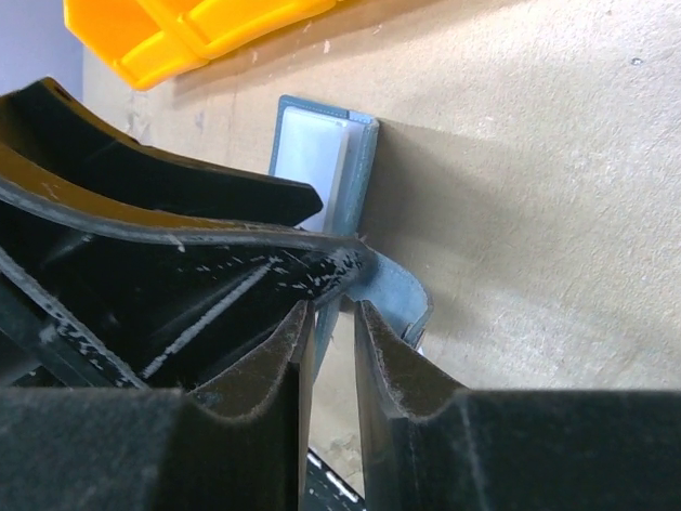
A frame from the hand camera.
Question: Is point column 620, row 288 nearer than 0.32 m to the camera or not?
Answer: yep

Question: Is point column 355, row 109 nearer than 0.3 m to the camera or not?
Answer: yep

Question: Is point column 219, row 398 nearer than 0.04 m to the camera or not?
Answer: nope

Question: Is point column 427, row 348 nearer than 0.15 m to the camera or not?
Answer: nope

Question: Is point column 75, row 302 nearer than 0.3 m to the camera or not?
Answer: yep

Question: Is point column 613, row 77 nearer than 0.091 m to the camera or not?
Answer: nope

